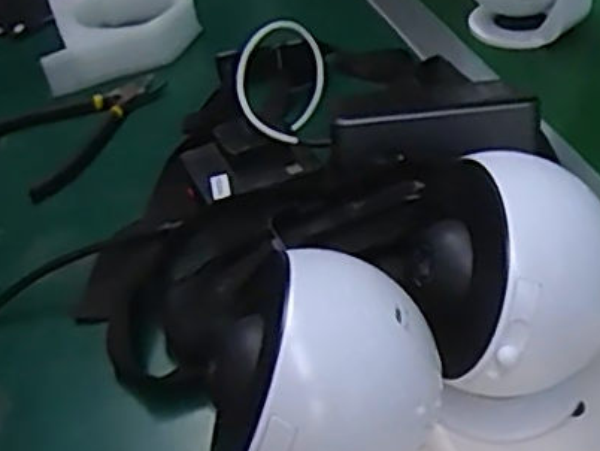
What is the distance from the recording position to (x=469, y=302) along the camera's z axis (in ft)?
1.134

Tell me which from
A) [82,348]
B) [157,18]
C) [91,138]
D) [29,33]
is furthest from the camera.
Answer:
[29,33]

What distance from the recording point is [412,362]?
1.025ft

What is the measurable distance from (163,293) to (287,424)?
21.6 centimetres

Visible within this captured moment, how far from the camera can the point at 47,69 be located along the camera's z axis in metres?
0.706

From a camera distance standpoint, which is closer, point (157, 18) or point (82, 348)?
point (82, 348)

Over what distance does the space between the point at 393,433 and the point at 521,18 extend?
468 mm

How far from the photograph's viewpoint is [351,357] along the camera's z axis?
31.3 cm

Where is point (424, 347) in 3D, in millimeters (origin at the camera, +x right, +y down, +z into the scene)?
(49, 47, 322)

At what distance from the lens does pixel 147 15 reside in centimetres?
72.5

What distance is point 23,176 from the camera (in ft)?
2.047

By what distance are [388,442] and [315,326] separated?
0.170 feet

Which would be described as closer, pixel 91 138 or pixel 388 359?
pixel 388 359

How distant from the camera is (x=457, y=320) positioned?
13.67 inches

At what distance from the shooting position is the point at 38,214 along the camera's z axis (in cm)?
59.9

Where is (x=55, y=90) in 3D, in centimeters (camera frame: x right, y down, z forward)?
(-20.9, -11.6, 72.7)

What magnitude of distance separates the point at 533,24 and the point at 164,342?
408 millimetres

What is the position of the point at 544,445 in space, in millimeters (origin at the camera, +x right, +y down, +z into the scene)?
(113, 102, 381)

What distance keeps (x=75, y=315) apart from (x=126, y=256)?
0.045 m

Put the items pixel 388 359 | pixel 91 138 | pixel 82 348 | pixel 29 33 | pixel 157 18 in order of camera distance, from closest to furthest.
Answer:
pixel 388 359 → pixel 82 348 → pixel 91 138 → pixel 157 18 → pixel 29 33

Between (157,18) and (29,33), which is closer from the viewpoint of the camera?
(157,18)

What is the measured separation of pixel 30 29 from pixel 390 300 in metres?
0.595

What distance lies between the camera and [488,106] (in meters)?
0.497
